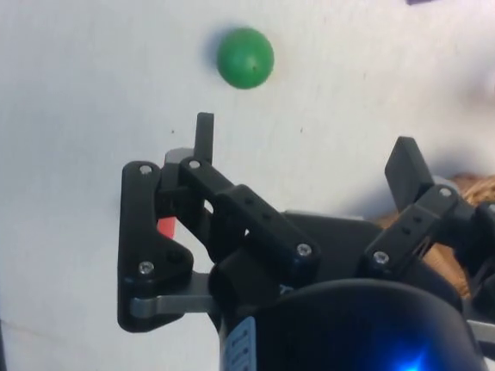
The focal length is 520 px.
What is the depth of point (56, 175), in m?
0.499
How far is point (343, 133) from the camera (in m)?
0.468
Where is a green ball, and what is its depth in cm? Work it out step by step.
Position in the image: (244, 53)
Endpoints: (217, 58), (273, 58)
Size in the image = 273 - 217 = 56 px
Real size ≈ 4.1 cm
Depth = focal length * real size / size in the image = 520 * 4.1 / 56 = 38.1 cm
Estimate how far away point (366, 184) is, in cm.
50.7
